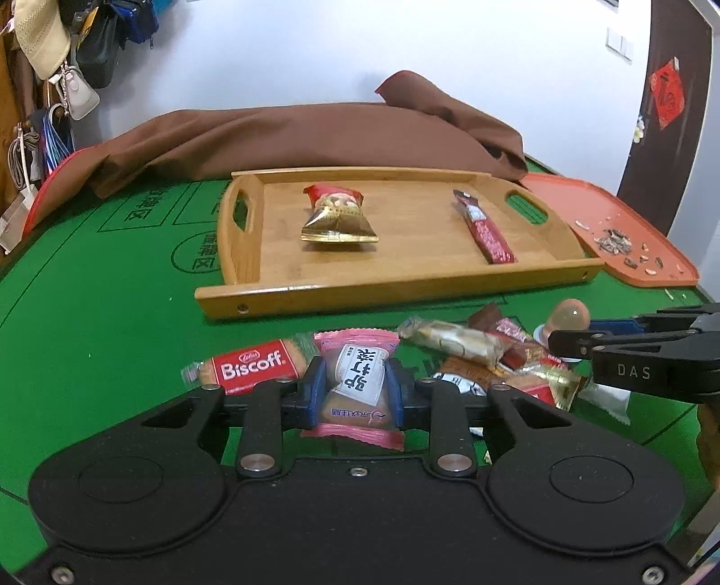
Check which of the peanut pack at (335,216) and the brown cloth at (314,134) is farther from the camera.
brown cloth
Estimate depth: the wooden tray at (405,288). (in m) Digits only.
0.238
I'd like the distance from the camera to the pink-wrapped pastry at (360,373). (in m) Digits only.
0.141
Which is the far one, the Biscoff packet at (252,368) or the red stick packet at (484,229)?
red stick packet
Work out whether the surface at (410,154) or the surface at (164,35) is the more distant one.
surface at (164,35)
